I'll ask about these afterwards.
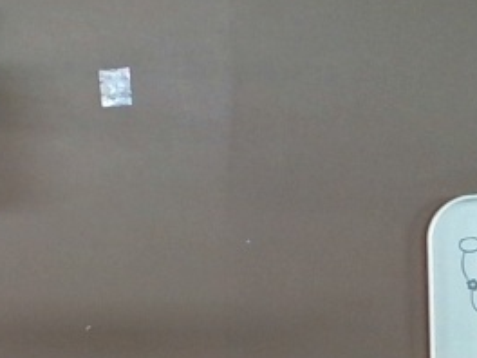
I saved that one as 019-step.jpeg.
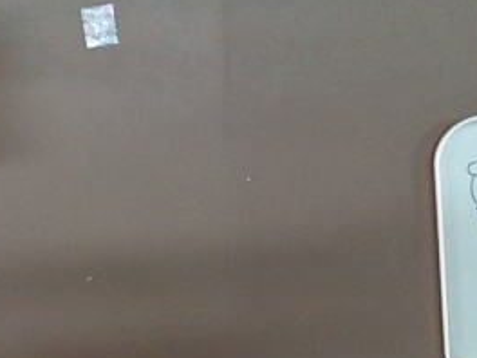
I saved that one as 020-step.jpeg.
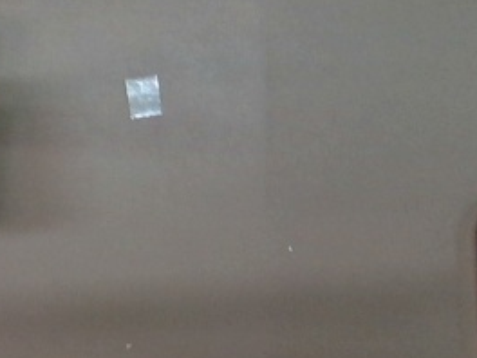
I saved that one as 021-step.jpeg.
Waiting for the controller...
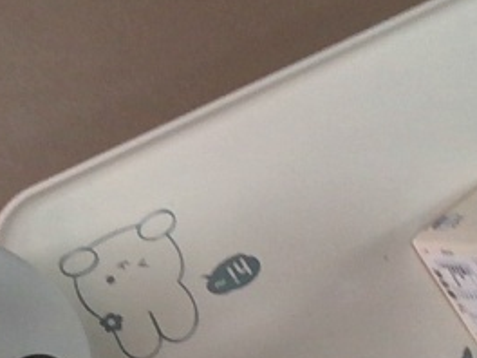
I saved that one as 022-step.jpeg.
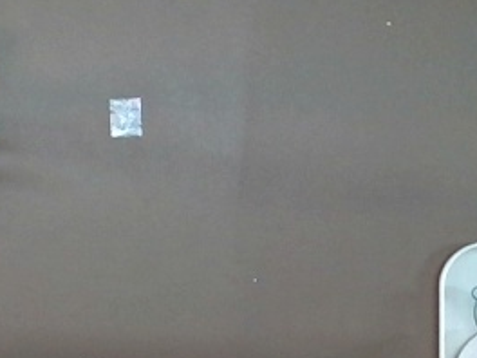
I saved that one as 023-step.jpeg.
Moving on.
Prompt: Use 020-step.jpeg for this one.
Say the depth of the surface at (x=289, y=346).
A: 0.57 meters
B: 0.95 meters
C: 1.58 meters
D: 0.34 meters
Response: A

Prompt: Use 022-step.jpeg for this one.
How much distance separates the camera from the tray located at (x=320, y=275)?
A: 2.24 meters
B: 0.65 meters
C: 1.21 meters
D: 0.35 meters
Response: D

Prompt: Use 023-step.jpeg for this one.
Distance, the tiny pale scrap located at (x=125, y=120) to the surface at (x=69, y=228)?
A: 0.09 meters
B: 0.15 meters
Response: A

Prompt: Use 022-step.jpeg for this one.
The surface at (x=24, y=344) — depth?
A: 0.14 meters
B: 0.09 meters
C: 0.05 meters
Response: A

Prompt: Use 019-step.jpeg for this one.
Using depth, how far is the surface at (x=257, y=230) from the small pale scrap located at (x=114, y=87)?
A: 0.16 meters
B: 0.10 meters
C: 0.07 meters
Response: A

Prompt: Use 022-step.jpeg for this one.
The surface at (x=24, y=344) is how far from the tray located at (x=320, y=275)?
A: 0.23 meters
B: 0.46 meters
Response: A

